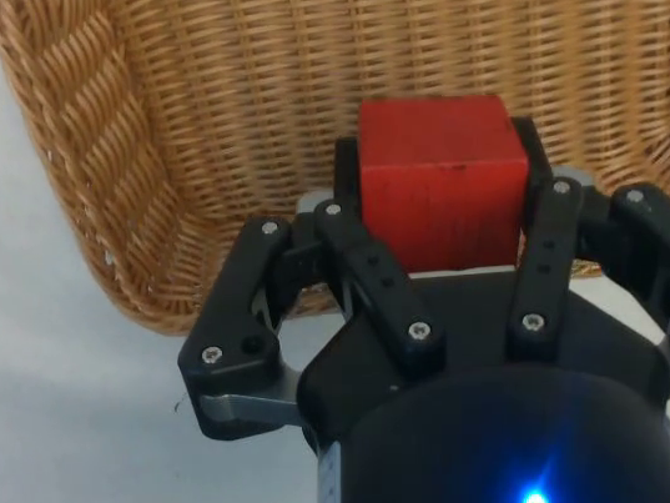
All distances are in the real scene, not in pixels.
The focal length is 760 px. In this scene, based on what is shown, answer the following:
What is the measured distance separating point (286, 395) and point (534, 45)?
0.794ft

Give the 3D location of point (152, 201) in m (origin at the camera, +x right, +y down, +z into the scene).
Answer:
(-0.086, -0.024, 0.362)

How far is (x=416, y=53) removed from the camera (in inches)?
13.35

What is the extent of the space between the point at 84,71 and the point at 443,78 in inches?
6.09

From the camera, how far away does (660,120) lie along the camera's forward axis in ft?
1.16

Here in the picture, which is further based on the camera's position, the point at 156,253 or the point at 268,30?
the point at 156,253

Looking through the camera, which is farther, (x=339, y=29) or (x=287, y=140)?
(x=287, y=140)

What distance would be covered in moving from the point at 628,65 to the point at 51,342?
0.34 meters

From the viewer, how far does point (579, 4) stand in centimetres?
32.7

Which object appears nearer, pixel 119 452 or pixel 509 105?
pixel 509 105

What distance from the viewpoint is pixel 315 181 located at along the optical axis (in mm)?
372

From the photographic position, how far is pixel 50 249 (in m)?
0.41

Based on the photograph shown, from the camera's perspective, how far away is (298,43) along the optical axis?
1.104 feet

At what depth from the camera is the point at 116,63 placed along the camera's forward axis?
13.27 inches

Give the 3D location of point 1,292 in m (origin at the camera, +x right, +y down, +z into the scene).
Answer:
(-0.184, 0.023, 0.425)

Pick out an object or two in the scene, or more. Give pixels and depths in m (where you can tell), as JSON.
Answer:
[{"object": "cube", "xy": [441, 179]}, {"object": "basket", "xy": [94, 169], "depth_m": 0.325}]

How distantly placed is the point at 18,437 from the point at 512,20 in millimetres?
384

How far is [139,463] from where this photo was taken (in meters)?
0.49
